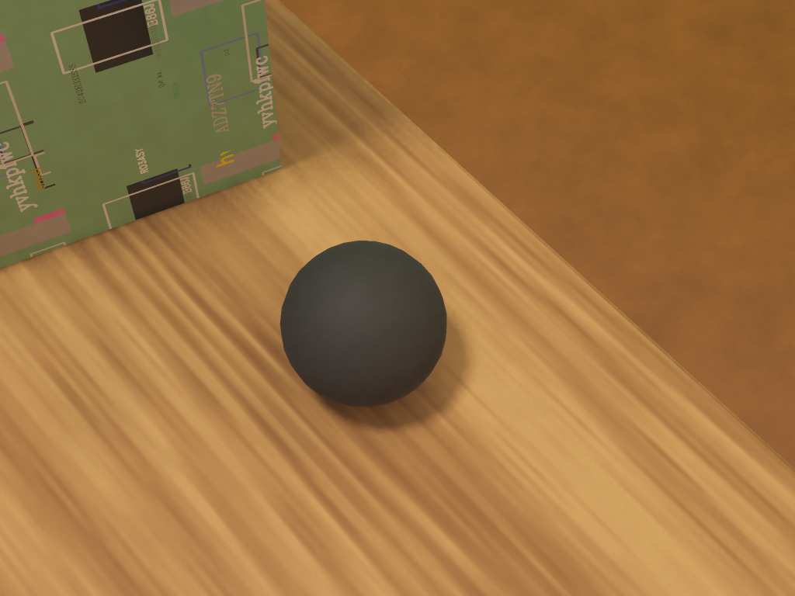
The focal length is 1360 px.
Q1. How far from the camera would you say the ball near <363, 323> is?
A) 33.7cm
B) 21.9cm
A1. A) 33.7cm

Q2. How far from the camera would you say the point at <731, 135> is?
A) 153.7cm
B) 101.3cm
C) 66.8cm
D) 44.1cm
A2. A) 153.7cm

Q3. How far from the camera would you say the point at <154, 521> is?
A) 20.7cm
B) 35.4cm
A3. B) 35.4cm

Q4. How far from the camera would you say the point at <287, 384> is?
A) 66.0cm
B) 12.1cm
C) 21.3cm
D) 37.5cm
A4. D) 37.5cm

